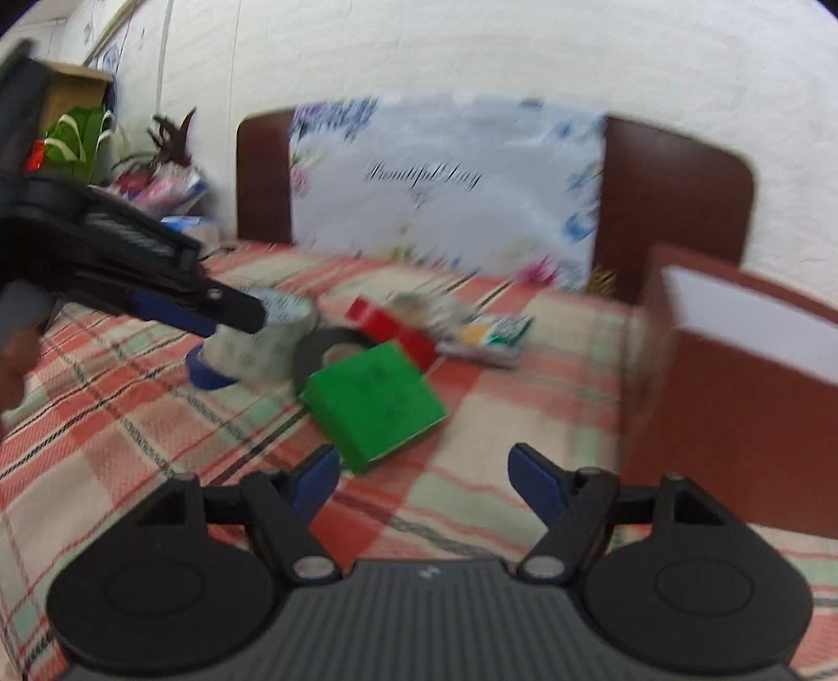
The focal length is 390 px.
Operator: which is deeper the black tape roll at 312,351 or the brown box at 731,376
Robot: Farther: the black tape roll
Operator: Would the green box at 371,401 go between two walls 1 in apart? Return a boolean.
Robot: false
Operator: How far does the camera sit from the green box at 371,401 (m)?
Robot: About 0.209 m.
